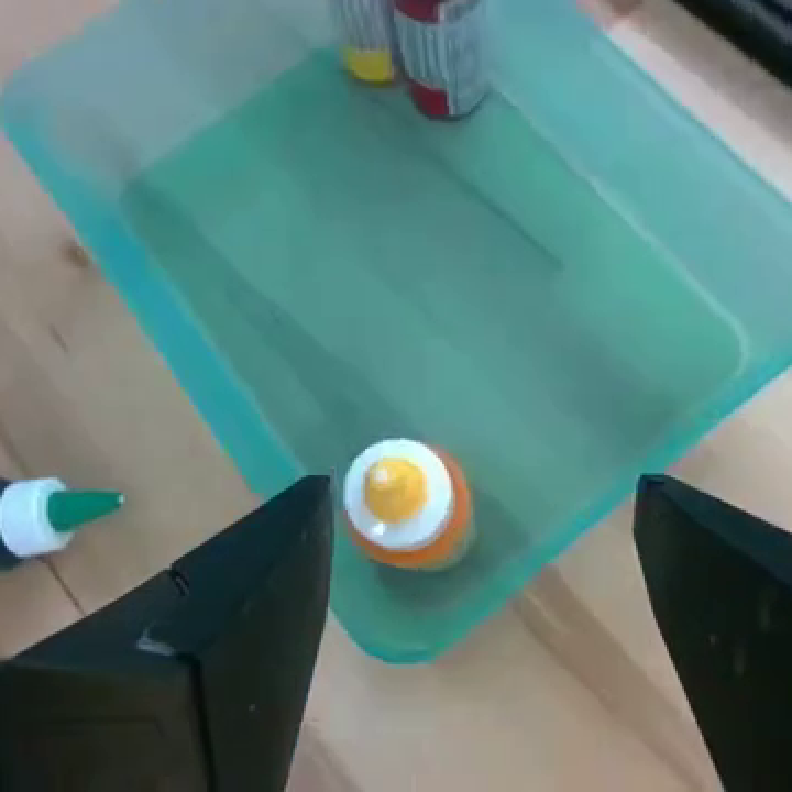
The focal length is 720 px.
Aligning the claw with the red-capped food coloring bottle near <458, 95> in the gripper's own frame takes zero centimetres to the left and seven centimetres up.
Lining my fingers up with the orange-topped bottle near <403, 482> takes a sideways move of two centimetres to the left.
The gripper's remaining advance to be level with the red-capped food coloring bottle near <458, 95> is twenty-three centimetres.
